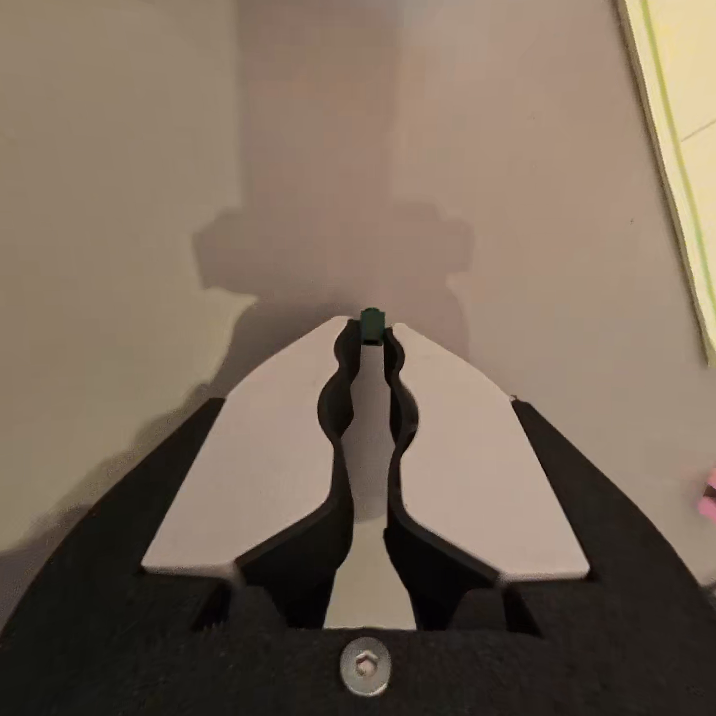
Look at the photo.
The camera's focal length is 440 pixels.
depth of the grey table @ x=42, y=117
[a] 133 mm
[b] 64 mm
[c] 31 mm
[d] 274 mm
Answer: a
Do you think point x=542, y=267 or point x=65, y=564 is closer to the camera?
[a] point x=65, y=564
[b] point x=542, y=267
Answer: a
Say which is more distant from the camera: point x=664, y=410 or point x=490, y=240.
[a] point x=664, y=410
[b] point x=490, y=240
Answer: a
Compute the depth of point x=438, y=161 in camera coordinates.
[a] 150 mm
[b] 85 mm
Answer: a
